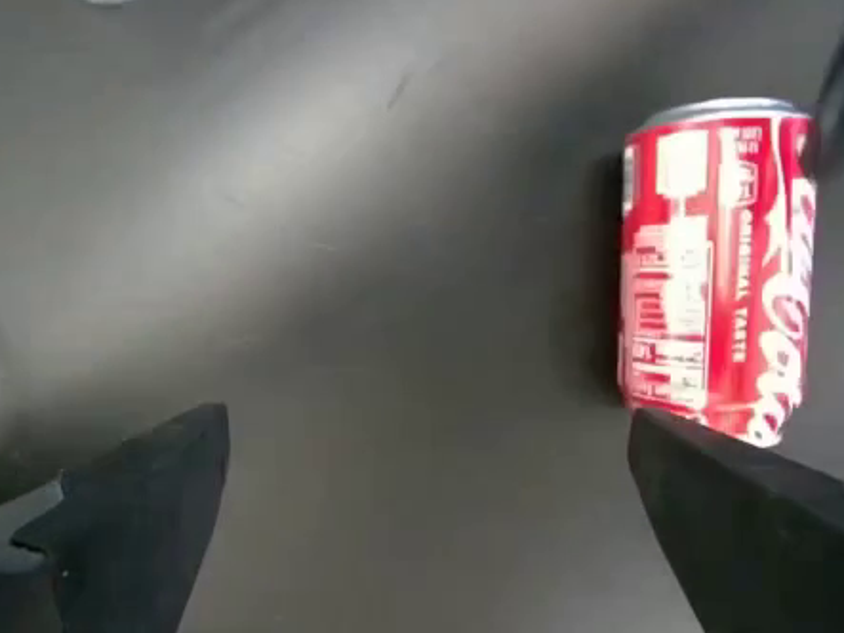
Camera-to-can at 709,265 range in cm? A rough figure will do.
22
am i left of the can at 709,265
Yes
